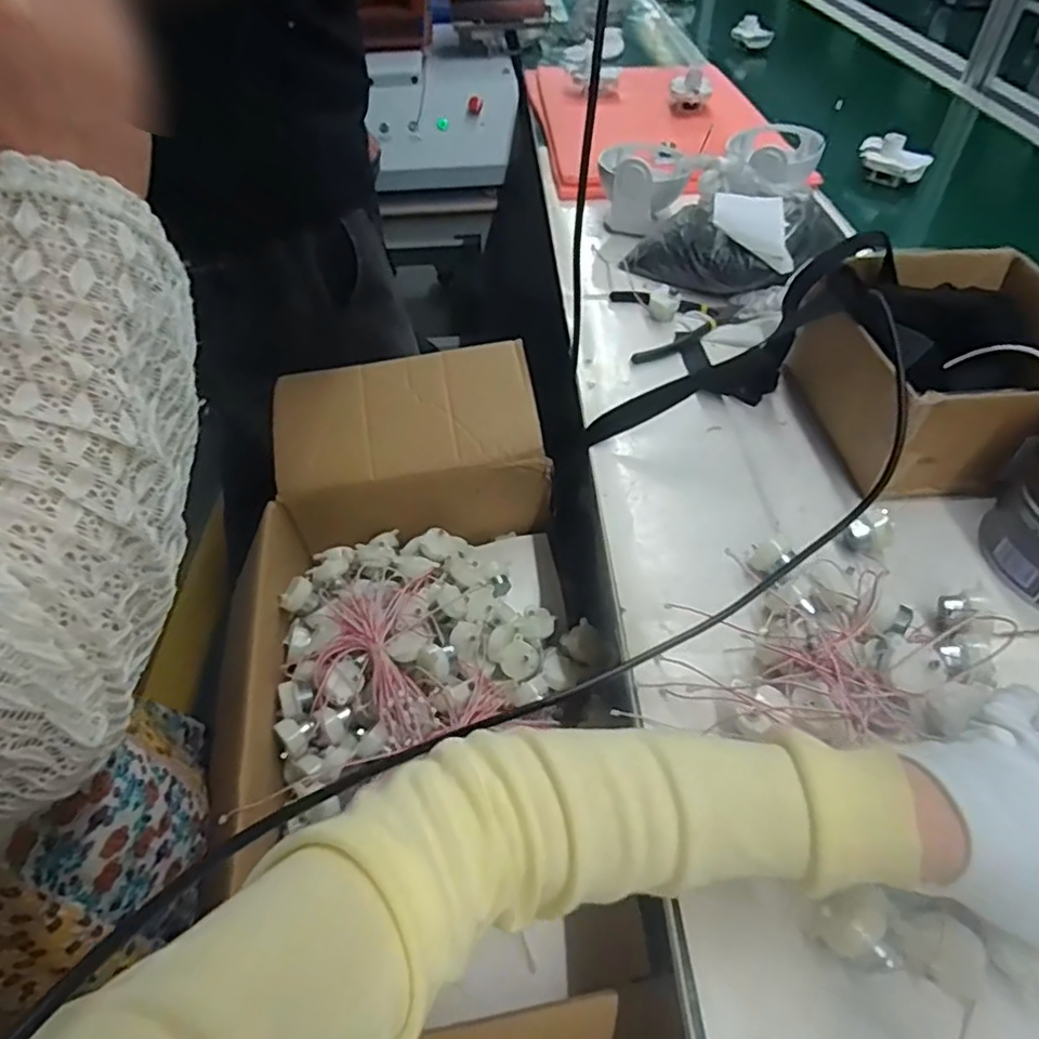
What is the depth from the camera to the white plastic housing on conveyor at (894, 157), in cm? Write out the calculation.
Edges: (859, 160), (934, 160)
Physical size across the line of sight ~ 10.5 cm
Size in the image = 934 - 859 = 75 px
Focal length ~ 670 px
Distance = focal length * physical size / size in the image = 670 * 10.5 / 75 = 93.8 cm
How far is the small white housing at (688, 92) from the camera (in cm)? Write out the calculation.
Edges: (691, 65), (691, 112)
Physical size across the line of sight ~ 7.7 cm
Size in the image = 112 - 65 = 47 px
Distance = focal length * physical size / size in the image = 670 * 7.7 / 47 = 109.8 cm
